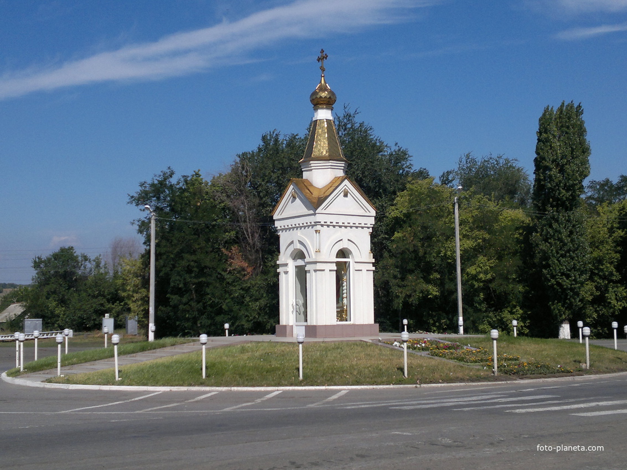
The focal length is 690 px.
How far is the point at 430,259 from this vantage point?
147 ft

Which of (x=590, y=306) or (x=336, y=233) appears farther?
(x=590, y=306)

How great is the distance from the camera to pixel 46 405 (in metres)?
15.3

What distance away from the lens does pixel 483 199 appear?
171 ft

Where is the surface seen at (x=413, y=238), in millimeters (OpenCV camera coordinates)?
(6575, 236, 45125)

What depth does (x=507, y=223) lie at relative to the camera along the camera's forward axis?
1980 inches

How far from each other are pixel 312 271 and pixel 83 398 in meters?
11.4

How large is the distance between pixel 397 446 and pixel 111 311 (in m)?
67.2

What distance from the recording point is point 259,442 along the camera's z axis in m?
9.86

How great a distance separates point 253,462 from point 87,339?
56104 millimetres

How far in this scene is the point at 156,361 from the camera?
70.6ft

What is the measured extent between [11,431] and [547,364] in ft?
53.0

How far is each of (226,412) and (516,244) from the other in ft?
123

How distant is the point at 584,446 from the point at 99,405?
33.5ft

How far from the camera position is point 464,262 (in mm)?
46375

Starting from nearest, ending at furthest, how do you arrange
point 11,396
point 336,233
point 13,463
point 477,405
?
point 13,463
point 477,405
point 11,396
point 336,233

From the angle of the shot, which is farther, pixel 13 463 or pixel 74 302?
pixel 74 302

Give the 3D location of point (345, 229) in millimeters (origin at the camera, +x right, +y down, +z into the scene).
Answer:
(1255, -227, 26875)

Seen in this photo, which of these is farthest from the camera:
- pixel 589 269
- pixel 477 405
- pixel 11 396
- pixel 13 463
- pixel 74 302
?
pixel 74 302

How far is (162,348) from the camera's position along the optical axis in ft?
82.9

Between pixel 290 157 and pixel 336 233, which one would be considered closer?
pixel 336 233

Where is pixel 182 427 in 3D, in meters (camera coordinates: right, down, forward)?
(-2.17, 3.20, 11.41)

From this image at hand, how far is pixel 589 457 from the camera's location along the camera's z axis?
341 inches
